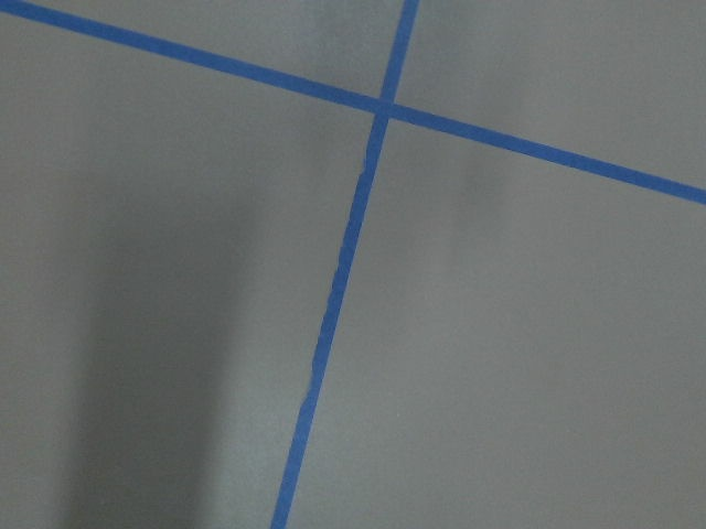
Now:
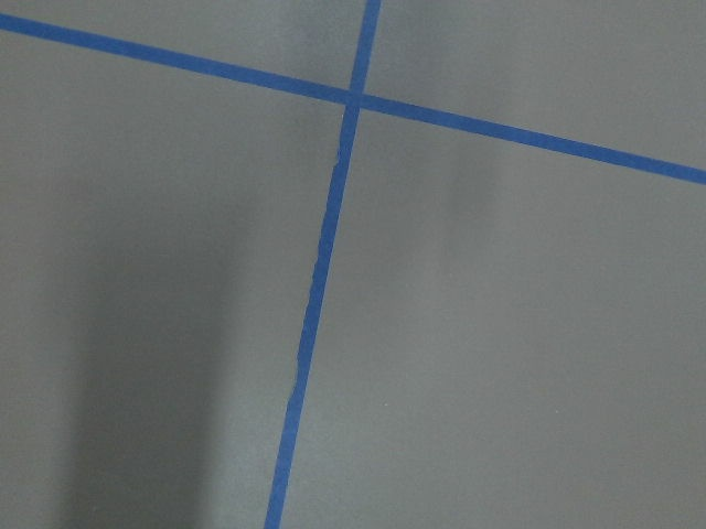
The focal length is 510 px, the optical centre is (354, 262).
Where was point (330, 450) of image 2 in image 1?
[339, 456]
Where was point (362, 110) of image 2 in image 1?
[391, 120]
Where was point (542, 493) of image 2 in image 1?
[545, 509]
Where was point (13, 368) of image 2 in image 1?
[30, 360]
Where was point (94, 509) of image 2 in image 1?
[103, 503]
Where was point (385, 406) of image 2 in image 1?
[396, 416]
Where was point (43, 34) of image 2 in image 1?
[74, 26]
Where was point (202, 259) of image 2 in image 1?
[223, 261]
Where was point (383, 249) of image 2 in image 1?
[403, 261]
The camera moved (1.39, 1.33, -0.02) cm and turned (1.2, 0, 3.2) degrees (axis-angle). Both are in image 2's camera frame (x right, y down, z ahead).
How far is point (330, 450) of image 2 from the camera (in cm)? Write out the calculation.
Same point in image 1: (339, 456)
Lens distortion: small
Without the rotation = (339, 456) rotated by (-1.2, 0, -3.2) degrees = (350, 469)
Parallax in x = 350 - 330 = 20 px
Pixels from centre = 350 - 354 = -4 px
Depth = (focal length * move right - pixels from centre * move ahead) / parallax = (510 * 1.39 - (-4) * (-0.02)) / 20 = (708.9 - 0.08) / 20 = 708.82 / 20 = 35.4 cm
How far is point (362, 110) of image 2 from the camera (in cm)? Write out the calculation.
Same point in image 1: (391, 120)
Lens distortion: small
Without the rotation = (391, 120) rotated by (-1.2, 0, -3.2) degrees = (383, 130)
Parallax in x = 383 - 362 = 21 px
Pixels from centre = 383 - 354 = 29 px
Depth = (focal length * move right - pixels from centre * move ahead) / parallax = (510 * 1.39 - 29 * (-0.02)) / 21 = (708.9 - (-0.58)) / 21 = 709.48 / 21 = 33.8 cm
